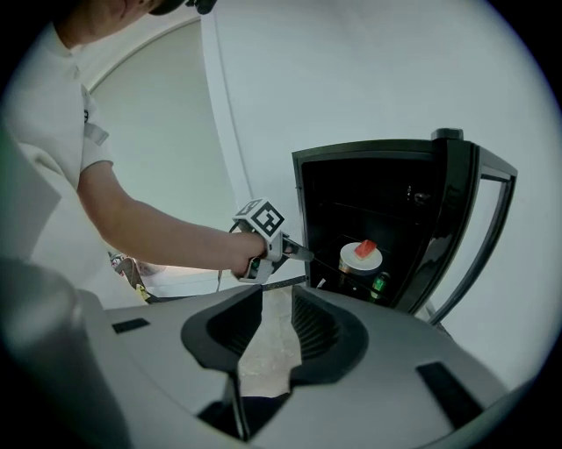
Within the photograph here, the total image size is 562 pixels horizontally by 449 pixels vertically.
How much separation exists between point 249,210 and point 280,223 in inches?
2.47

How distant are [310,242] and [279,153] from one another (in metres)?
0.537

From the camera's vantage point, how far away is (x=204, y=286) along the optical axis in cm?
105.0

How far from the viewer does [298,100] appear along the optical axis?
59.4 centimetres

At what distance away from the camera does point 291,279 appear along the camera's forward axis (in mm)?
1171

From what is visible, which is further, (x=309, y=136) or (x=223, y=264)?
(x=309, y=136)

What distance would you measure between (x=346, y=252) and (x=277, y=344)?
83.1 cm

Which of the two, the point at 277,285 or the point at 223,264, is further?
the point at 277,285

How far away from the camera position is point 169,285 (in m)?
1.012

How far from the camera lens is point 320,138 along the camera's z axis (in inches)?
27.51

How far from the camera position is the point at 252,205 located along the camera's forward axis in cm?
25.6

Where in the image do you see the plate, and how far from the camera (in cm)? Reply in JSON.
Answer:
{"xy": [360, 257], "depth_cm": 43.9}

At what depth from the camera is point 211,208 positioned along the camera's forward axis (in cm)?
85.8

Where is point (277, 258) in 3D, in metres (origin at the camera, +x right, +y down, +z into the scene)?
(-0.007, 0.070, 0.256)

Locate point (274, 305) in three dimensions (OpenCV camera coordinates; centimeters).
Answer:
(-6.0, 71.7, 103.8)

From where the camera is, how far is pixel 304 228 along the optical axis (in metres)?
0.469

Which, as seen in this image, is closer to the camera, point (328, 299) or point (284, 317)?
point (328, 299)

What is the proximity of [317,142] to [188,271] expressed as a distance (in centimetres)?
141.9

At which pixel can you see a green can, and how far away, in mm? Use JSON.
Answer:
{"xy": [379, 285], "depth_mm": 451}
